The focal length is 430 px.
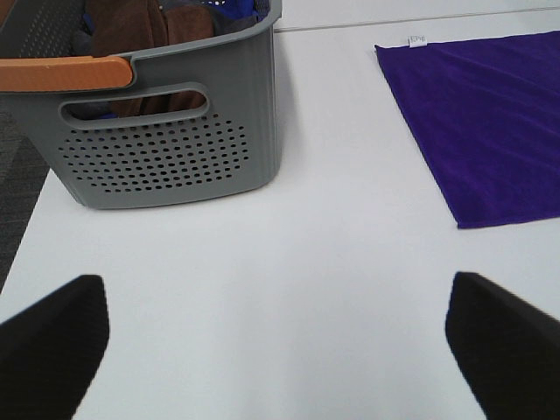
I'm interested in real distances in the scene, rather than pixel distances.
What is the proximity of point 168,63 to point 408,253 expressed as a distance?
0.275 meters

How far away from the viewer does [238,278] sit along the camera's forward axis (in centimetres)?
40.9

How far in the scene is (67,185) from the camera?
0.441m

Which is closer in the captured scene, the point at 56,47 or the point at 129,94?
the point at 129,94

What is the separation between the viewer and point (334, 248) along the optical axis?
0.424 m

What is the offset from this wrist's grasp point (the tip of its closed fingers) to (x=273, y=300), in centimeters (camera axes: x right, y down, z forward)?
(-0.4, 6.8, 27.1)

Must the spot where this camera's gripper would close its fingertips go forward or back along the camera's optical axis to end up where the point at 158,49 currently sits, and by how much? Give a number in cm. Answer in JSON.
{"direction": "forward", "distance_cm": 19.8}

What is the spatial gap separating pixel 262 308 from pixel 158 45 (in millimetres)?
318

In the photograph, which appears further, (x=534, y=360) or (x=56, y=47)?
(x=56, y=47)

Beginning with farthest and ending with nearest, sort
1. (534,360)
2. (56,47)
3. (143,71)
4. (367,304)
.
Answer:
(56,47), (367,304), (143,71), (534,360)

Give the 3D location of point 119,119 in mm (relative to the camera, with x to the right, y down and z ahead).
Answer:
(-136, -61, 371)

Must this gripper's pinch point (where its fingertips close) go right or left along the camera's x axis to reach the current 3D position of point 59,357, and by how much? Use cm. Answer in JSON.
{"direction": "left", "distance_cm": 4.8}

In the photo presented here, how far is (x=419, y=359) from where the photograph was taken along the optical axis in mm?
351

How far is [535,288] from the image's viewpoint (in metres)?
0.385

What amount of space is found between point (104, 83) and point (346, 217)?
0.260 meters

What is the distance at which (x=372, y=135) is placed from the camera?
1.732ft

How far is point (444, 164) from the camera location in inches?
19.19

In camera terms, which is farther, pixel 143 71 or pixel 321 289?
pixel 321 289

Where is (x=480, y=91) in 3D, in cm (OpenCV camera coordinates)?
(26.2, -12.9, 56.4)

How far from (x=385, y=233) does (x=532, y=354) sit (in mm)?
351

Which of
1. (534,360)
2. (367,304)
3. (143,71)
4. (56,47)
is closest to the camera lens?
(534,360)

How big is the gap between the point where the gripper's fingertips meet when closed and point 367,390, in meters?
0.259

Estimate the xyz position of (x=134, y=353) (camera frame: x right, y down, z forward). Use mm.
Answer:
(-122, 138, 369)

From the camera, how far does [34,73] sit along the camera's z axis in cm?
32.3

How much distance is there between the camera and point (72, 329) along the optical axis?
0.330 ft

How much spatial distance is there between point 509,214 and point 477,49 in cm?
29.8

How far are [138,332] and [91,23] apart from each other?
0.420m
